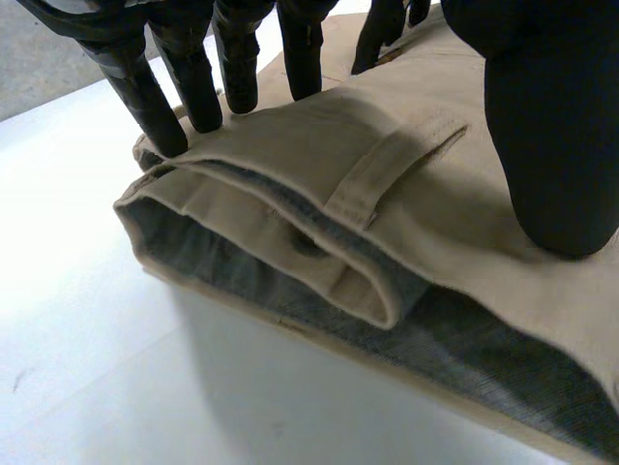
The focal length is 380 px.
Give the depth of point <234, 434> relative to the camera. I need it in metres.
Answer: 0.194 m
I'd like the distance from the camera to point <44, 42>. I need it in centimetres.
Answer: 49.8 cm
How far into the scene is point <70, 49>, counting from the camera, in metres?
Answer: 0.516 m
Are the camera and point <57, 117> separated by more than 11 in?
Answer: yes
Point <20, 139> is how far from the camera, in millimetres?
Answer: 424 mm
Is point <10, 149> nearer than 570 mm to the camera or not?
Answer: yes
